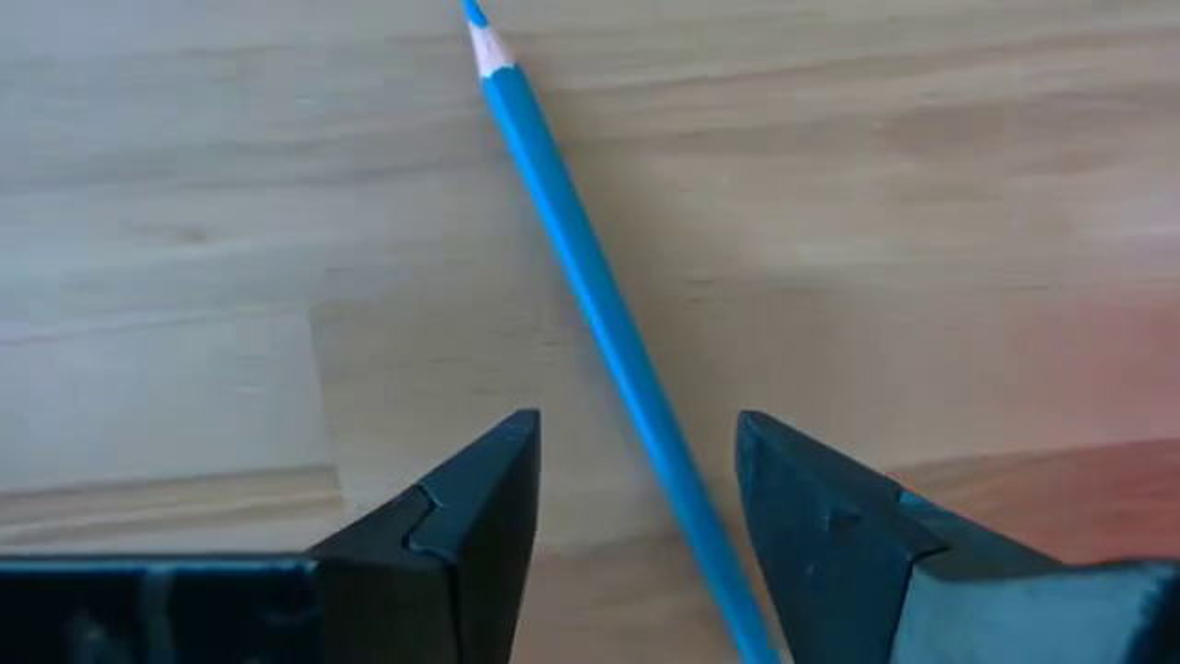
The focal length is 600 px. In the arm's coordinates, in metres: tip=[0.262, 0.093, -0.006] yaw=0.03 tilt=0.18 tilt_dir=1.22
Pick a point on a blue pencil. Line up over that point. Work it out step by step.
Blue pencil: pixel (519, 113)
Spot straight below the gripper: (644, 429)
Offset right in the picture ≈ -0.022 m
Offset up in the picture ≈ 0.058 m
Picture right, in the arm's axes = (cos(yaw), sin(yaw)) = (cos(0.03), sin(0.03)) = (1.000, 0.030)
Picture up, in the arm's axes = (-sin(yaw), cos(yaw)) = (-0.030, 1.000)
Move = offset right * picture right + offset up * picture up = -0.022 * (1.000, 0.030) + 0.058 * (-0.030, 1.000) = (-0.024, 0.057) m
Target = tip + move = (0.262, 0.093) + (-0.024, 0.057) = (0.238, 0.150) m
Length of the move = sqrt((-0.024)^2 + 0.057^2) = 0.062 m
Lined up to begin with (within 0.02 m)? 0.062 >= 0.02, so no
